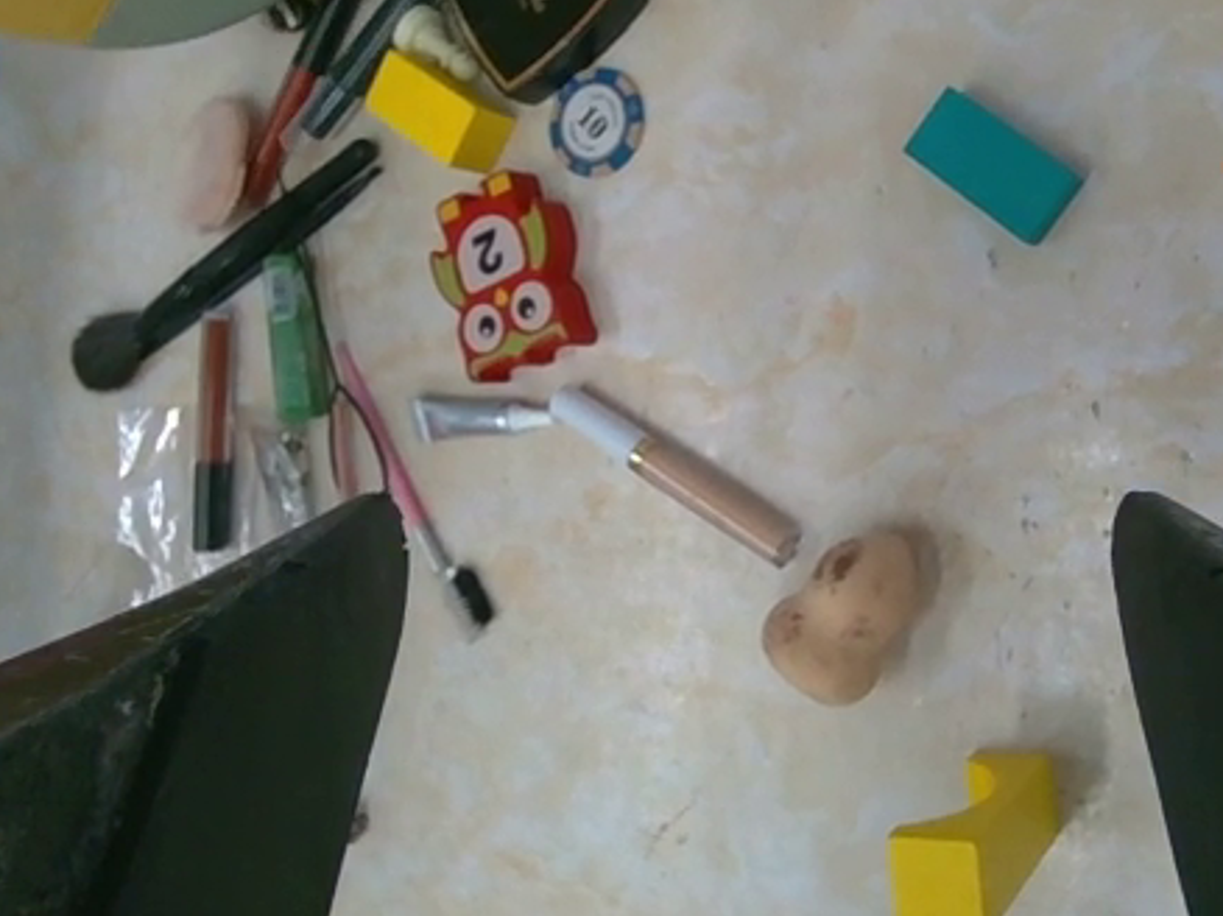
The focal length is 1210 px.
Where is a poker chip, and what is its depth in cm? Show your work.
Location: (596, 124)
Edges: (597, 71), (597, 177)
Size in the image = 177 - 71 = 106 px
Real size ≈ 3.9 cm
Depth = focal length * real size / size in the image = 1210 * 3.9 / 106 = 44.5 cm
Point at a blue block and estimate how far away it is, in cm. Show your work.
Location: (1001, 171)
Edges: (924, 118), (1059, 213)
Size in the image = sqrt((1059 - 924)^2 + (213 - 118)^2) = 165 px
Real size ≈ 5.1 cm
Depth = focal length * real size / size in the image = 1210 * 5.1 / 165 = 37.4 cm
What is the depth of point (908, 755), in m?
0.388
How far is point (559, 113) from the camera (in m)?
0.446
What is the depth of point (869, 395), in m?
0.395
